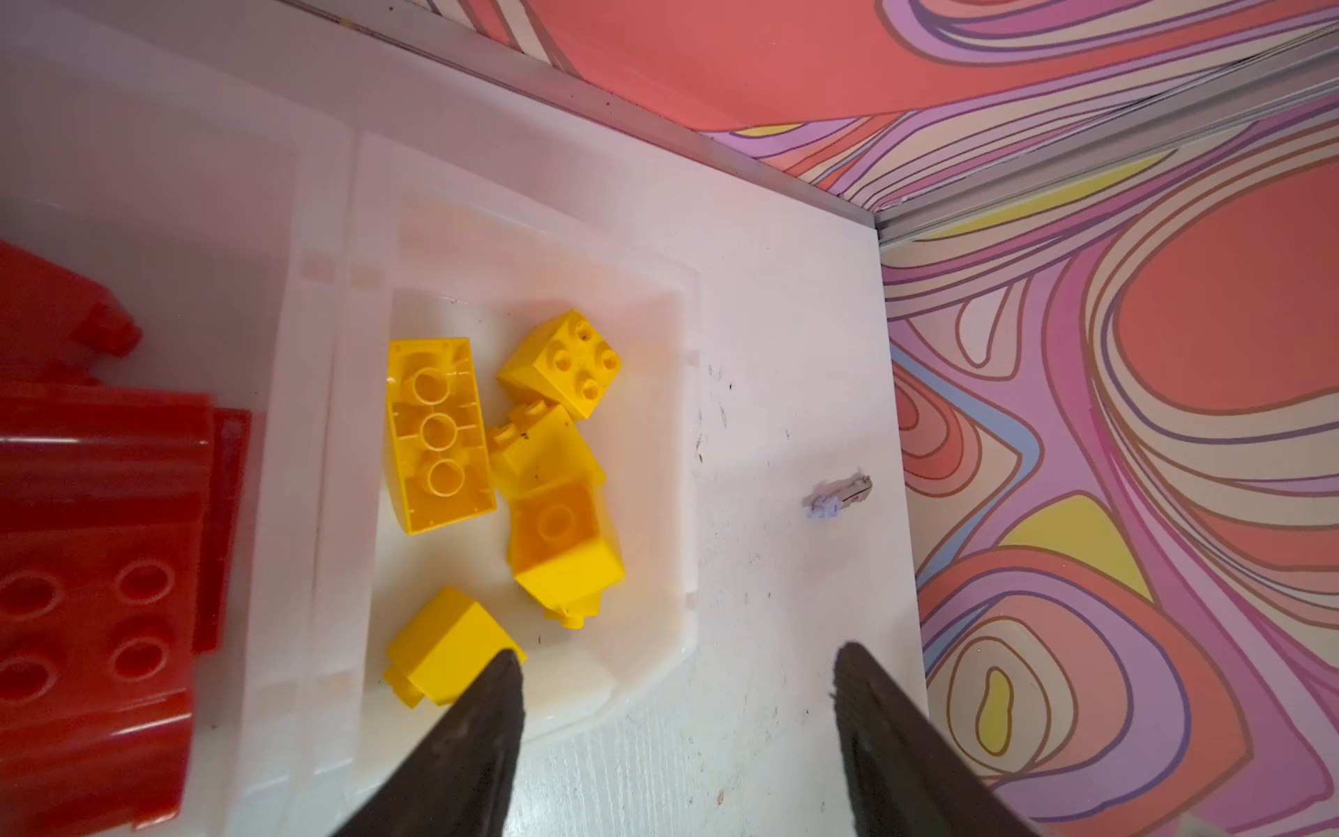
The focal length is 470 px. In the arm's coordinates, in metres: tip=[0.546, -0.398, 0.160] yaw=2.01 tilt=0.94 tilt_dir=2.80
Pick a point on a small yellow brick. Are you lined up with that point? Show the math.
Small yellow brick: at (444, 646)
Spot straight below the gripper: (458, 586)
Error right in the image ≈ -0.008 m
Error up in the image ≈ -0.016 m
Image right, in the arm's axes = (cos(yaw), sin(yaw)) = (cos(2.01), sin(2.01)) = (-0.425, 0.905)
Image up, in the arm's axes = (-sin(yaw), cos(yaw)) = (-0.905, -0.425)
Move = error right * image right + error up * image up = -0.008 * (-0.425, 0.905) + (-0.016) * (-0.905, -0.425) = (0.018, 0.000) m
Target = tip + move = (0.546, -0.398) + (0.018, 0.000) = (0.564, -0.398) m
Length of the move = sqrt(0.018^2 + 0.000^2) = 0.018 m
Lined up (within 0.02 m)? 0.018 < 0.02, so yes
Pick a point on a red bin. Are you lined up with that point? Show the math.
Red bin: at (301, 434)
Spot straight below the gripper: (458, 586)
Error right in the image ≈ -0.058 m
Error up in the image ≈ 0.047 m
Image right, in the arm's axes = (cos(yaw), sin(yaw)) = (cos(2.01), sin(2.01)) = (-0.425, 0.905)
Image up, in the arm's axes = (-sin(yaw), cos(yaw)) = (-0.905, -0.425)
Move = error right * image right + error up * image up = -0.058 * (-0.425, 0.905) + 0.047 * (-0.905, -0.425) = (-0.018, -0.072) m
Target = tip + move = (0.546, -0.398) + (-0.018, -0.072) = (0.528, -0.470) m
Length of the move = sqrt((-0.018)^2 + (-0.072)^2) = 0.074 m
Lined up (within 0.02 m)? 0.074 >= 0.02, so no
